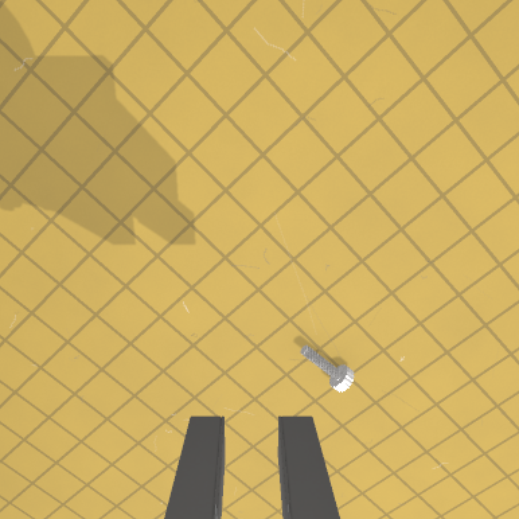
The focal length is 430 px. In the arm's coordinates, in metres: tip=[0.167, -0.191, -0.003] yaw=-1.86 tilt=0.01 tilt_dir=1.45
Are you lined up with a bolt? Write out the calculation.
Bolt: at (338, 374)
Where the gripper would land: (252, 294)
Gap right in the picture ≈ 0.040 m
Gap up in the picture ≈ -0.037 m
Picture right, in the arm's axes = (cos(yaw), sin(yaw)) = (cos(-1.86), sin(-1.86)) = (-0.285, -0.958)
Picture up, in the arm's axes = (-sin(yaw), cos(yaw)) = (0.958, -0.285)
Move = gap right × picture right + gap up × picture up = 0.040 × (-0.285, -0.958) + (-0.037) × (0.958, -0.285) = (-0.047, -0.028) m
Goal = tip + move = (0.167, -0.191) + (-0.047, -0.028) = (0.120, -0.219) m
Distance to move = √((-0.047)² + (-0.028)²) = 0.055 m
Lined up (within 0.02 m)? 0.055 ≥ 0.02, so no
